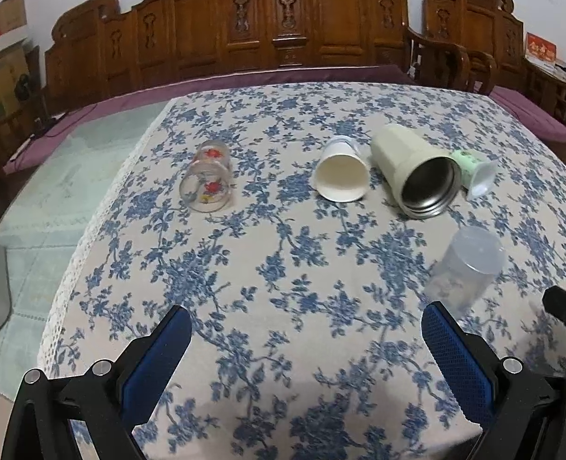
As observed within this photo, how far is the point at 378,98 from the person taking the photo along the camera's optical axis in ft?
2.039

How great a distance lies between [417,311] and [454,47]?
95.4 centimetres

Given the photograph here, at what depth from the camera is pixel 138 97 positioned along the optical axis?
1.140 m

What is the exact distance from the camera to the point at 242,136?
1.679ft

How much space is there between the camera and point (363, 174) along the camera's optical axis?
34.1cm

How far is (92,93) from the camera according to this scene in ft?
4.086

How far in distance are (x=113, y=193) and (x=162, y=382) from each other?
17.24 inches

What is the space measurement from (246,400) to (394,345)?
0.461 ft

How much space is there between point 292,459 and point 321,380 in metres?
0.076

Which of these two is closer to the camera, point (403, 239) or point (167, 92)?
point (403, 239)

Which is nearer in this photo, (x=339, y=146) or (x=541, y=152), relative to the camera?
(x=339, y=146)

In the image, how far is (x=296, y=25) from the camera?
1.109 metres

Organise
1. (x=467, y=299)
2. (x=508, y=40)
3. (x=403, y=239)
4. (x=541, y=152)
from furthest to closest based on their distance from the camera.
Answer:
(x=508, y=40) → (x=541, y=152) → (x=403, y=239) → (x=467, y=299)

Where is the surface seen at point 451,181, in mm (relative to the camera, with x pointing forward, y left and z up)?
(320, -216, 62)

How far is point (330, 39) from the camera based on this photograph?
1.141 metres

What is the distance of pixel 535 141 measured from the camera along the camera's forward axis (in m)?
0.490

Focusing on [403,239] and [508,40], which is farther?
[508,40]

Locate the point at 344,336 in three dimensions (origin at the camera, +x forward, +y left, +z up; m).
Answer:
(0.247, -0.055, -0.098)

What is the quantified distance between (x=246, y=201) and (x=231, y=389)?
0.796 feet

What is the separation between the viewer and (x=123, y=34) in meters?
1.086

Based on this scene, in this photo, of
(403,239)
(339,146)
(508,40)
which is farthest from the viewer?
(508,40)

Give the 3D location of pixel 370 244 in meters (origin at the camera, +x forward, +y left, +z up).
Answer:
(0.316, -0.099, -0.017)

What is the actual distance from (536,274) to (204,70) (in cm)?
147.6
